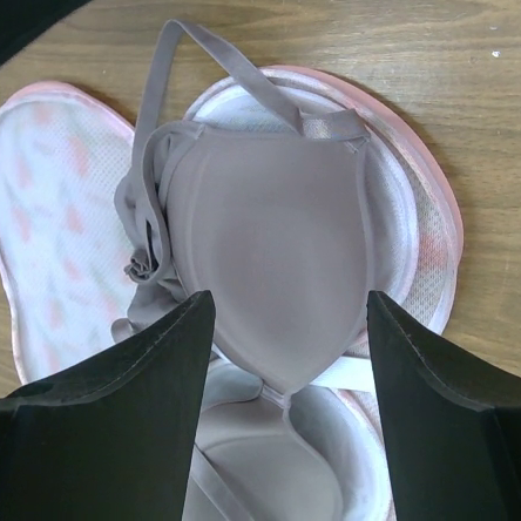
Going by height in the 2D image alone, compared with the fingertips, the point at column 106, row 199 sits higher.
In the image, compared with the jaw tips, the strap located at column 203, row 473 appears lower.
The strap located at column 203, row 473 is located 0.186 meters from the end effector's fingertips.
